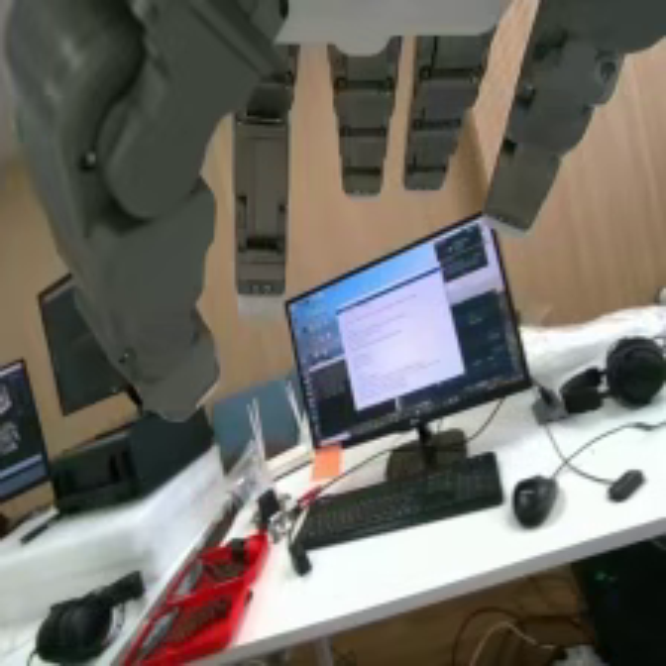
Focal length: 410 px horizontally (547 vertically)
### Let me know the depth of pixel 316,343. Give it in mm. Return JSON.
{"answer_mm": 1047}

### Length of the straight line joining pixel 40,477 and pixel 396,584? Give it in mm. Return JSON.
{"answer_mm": 1288}

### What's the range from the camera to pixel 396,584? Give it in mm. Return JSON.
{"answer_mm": 650}

